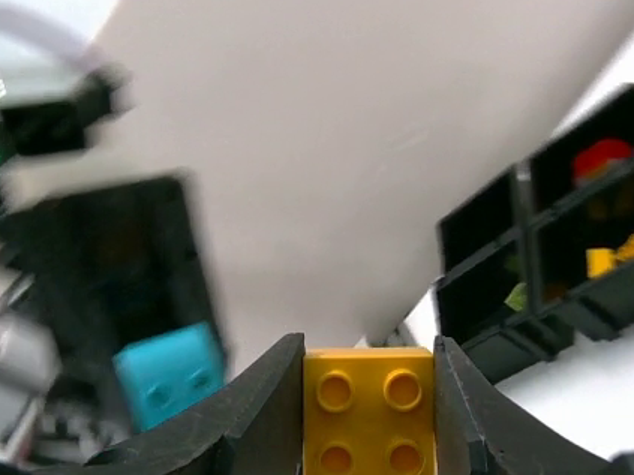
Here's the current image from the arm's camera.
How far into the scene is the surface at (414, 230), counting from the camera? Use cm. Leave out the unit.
89.8
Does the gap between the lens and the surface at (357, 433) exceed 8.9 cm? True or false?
true
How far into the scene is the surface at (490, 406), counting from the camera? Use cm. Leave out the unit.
9.1
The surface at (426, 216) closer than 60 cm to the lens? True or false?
false
